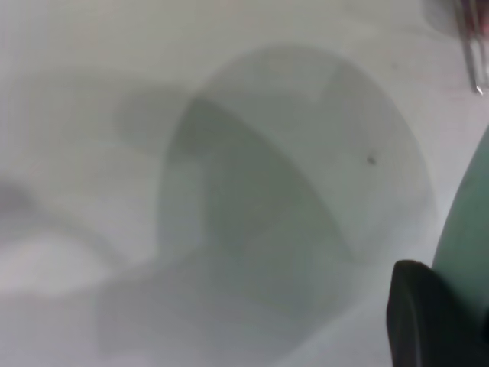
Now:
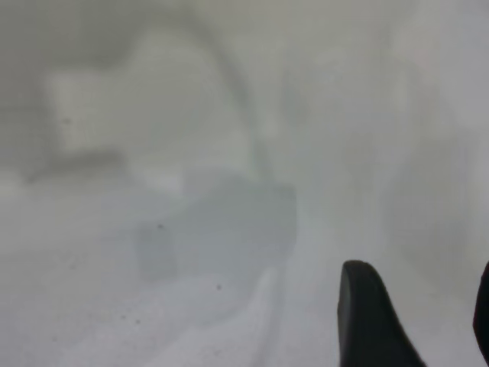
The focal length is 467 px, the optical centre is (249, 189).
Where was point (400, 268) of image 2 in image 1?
out of view
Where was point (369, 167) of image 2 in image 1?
[121, 343]
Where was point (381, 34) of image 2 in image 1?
[95, 194]
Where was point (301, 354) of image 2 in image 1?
out of view
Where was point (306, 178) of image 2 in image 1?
out of view
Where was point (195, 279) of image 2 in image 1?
out of view
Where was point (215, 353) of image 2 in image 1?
out of view
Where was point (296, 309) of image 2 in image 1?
out of view
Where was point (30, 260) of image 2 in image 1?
out of view
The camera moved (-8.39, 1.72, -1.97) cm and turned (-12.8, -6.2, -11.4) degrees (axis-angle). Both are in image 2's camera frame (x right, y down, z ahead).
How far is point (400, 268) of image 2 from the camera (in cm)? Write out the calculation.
Match in image 1: out of view, so can't triangulate
Estimated depth: about 22.9 cm
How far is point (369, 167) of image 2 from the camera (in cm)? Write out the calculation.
Match in image 1: (121, 343)
Lens distortion: small
With the camera's turn undone = (121, 343) rotated by (12.8, 6.2, 11.4) degrees = (162, 211)
Shift in x = 162 - 369 = -207 px
Pixels from centre = 162 - 249 = -87 px
Depth = (focal length * move right - pixels from centre * move ahead) / shift = (467 * (-8.39) - (-87) * (-1.97)) / (-207) = (-3918.13 - 171.39) / (-207) = -4089.52 / (-207) = 19.8 cm
